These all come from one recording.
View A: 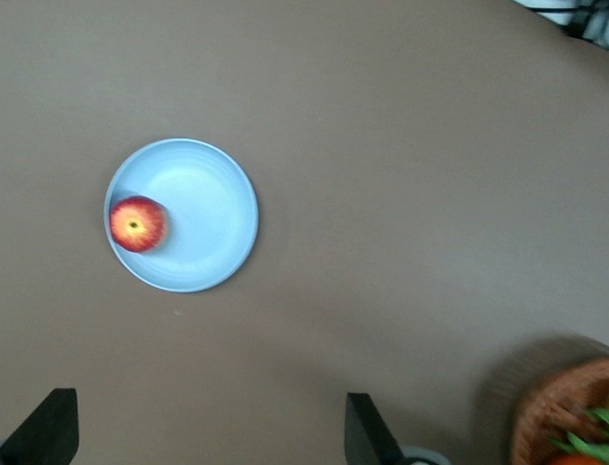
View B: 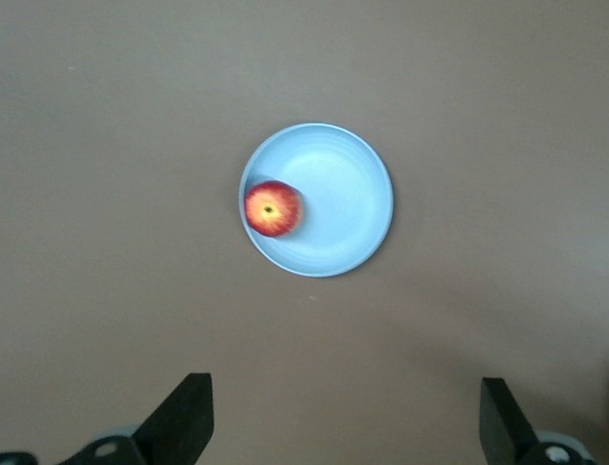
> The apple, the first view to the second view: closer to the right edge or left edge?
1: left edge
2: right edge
2
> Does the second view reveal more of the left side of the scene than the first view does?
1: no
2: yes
2
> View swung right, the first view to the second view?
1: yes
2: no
2
